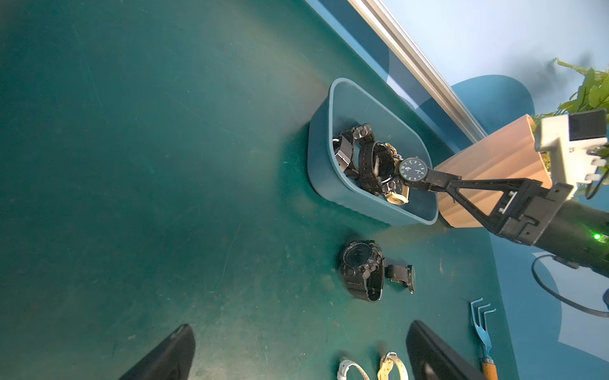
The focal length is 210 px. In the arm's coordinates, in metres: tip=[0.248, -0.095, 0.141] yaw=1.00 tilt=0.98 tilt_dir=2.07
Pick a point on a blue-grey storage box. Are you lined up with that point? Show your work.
Blue-grey storage box: at (350, 108)
Going straight down, the gripper lands at: (220, 299)
Error right in the picture ≈ 0.152 m
Error up in the picture ≈ 0.248 m
Picture right, in the arm's axes = (cos(yaw), sin(yaw)) = (cos(1.00), sin(1.00)) = (0.540, 0.841)
Picture up, in the arm's axes = (-sin(yaw), cos(yaw)) = (-0.841, 0.540)
Move = error right × picture right + error up × picture up = 0.152 × (0.540, 0.841) + 0.248 × (-0.841, 0.540) = (-0.126, 0.262) m
Goal = tip + move = (0.248, -0.095) + (-0.126, 0.262) = (0.122, 0.167) m
Distance to move = √((-0.126)² + 0.262²) = 0.291 m
Lined up (within 0.02 m)? 0.291 ≥ 0.02, so no
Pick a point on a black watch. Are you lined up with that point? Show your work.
Black watch: at (362, 269)
Going straight down, the gripper lands at: (220, 299)
Error right in the picture ≈ 0.148 m
Error up in the picture ≈ 0.026 m
Picture right, in the arm's axes = (cos(yaw), sin(yaw)) = (cos(1.00), sin(1.00)) = (0.540, 0.841)
Picture up, in the arm's axes = (-sin(yaw), cos(yaw)) = (-0.841, 0.540)
Move = error right × picture right + error up × picture up = 0.148 × (0.540, 0.841) + 0.026 × (-0.841, 0.540) = (0.058, 0.139) m
Goal = tip + move = (0.248, -0.095) + (0.058, 0.139) = (0.306, 0.044) m
Distance to move = √(0.058² + 0.139²) = 0.151 m
Lined up (within 0.02 m)? 0.151 ≥ 0.02, so no
